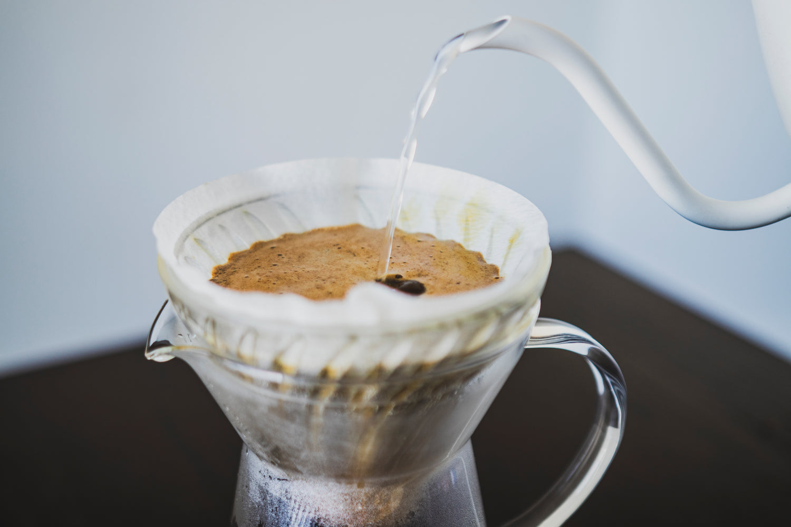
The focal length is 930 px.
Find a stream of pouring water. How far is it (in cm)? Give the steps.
Position in the image: (419, 114)
Opposite edges: (376, 272), (469, 31)
Size in the image = √((469 − 376)² + (272 − 31)²) = 258 px
Physical size ≈ 8.2 cm
Depth = focal length × physical size / size in the image = 930 × 8.2 / 258 = 29.6 cm
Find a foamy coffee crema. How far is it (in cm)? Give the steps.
Position in the image: (354, 264)
Opposite edges: (213, 269), (496, 266)
Size in the image = √((496 − 213)² + (269 − 266)²) = 283 px
Physical size ≈ 9.2 cm
Depth = focal length × physical size / size in the image = 930 × 9.2 / 283 = 30.2 cm
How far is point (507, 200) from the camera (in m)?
0.295
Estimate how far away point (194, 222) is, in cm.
28.9
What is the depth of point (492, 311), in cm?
23.4
